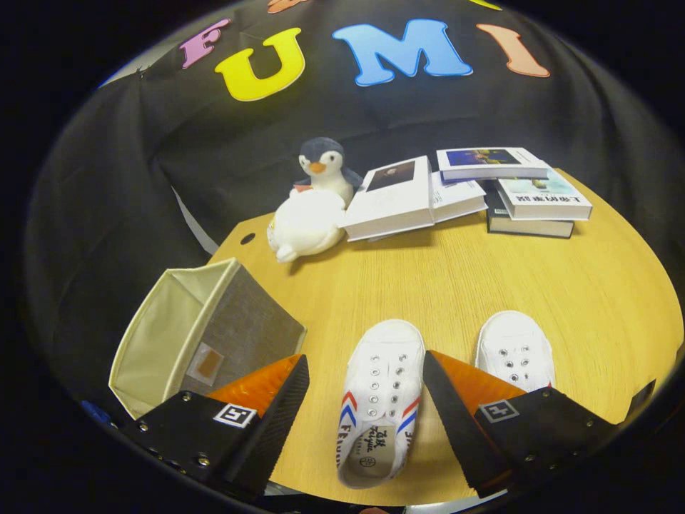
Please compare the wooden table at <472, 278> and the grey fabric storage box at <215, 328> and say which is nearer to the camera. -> the grey fabric storage box
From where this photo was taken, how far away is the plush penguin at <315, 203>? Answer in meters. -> 0.443 meters
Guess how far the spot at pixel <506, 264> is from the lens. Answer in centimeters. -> 28.3 centimeters
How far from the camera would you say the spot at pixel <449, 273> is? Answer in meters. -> 0.317 meters
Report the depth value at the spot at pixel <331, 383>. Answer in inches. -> 10.2 inches
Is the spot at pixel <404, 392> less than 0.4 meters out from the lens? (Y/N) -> Y
